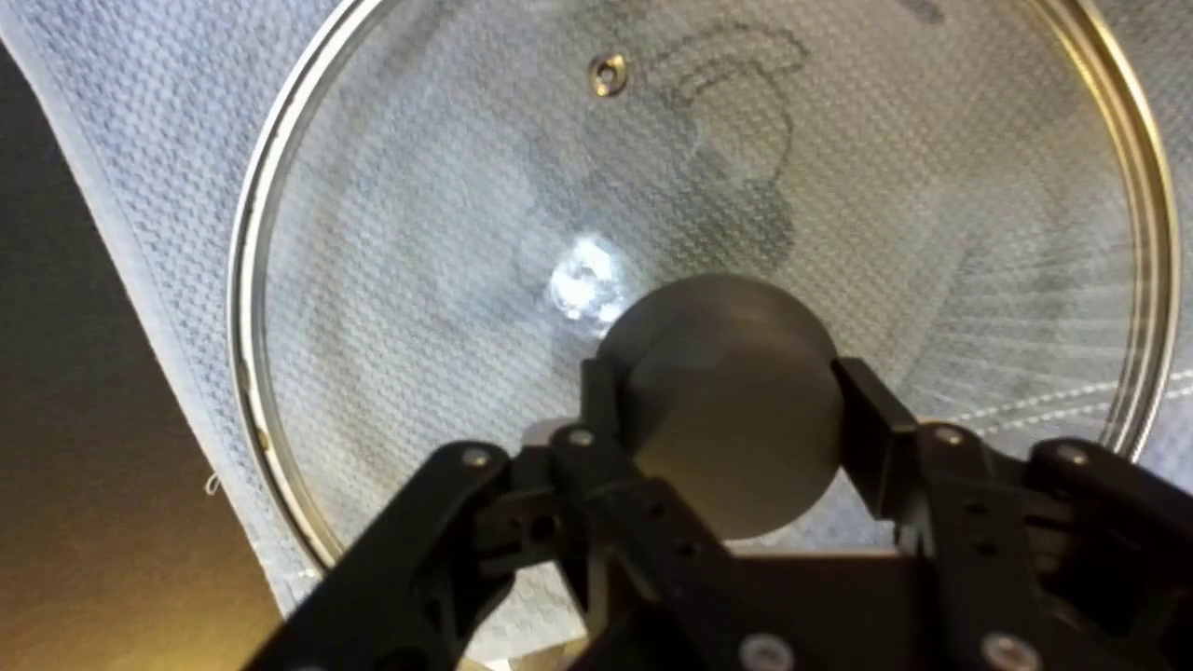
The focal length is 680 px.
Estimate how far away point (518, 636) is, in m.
0.296
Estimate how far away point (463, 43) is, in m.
0.215
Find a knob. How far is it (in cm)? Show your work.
Location: (737, 438)
Endpoints: (621, 318), (834, 476)
Size in pixels = √((834 - 621)² + (476 - 318)²) = 265 px
Real size ≈ 6.1 cm
Distance = focal length · real size / size in pixels = 680 · 6.1 / 265 = 15.7 cm
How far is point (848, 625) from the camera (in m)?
0.083
